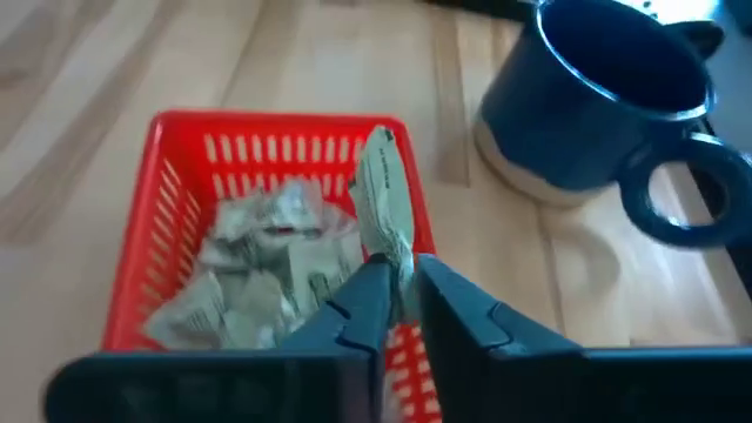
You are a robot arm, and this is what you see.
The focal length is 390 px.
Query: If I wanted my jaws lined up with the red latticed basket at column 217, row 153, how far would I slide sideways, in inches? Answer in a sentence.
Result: For the fingers to line up with the red latticed basket at column 217, row 153, the hand should shift 3.3 inches to the left.
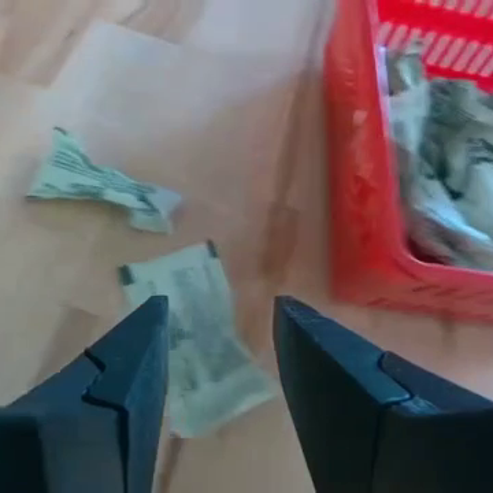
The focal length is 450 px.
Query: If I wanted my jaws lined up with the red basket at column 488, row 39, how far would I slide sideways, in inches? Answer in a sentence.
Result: For the fingers to line up with the red basket at column 488, row 39, the hand should shift 4.9 inches to the right.
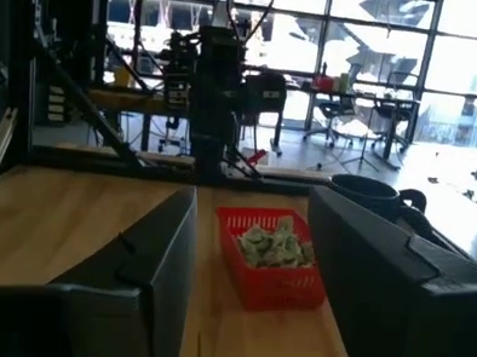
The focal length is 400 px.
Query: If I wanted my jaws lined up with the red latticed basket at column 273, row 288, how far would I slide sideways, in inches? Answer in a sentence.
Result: For the fingers to line up with the red latticed basket at column 273, row 288, the hand should shift 1.5 inches to the right.
